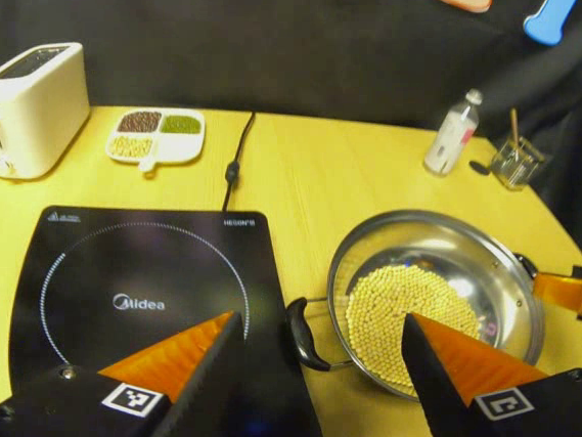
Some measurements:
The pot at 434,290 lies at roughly 35.4 cm from the camera.
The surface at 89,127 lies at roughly 48.8 cm from the camera.
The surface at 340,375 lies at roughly 27.7 cm from the camera.
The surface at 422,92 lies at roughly 58.1 cm from the camera.
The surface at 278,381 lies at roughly 23.8 cm from the camera.
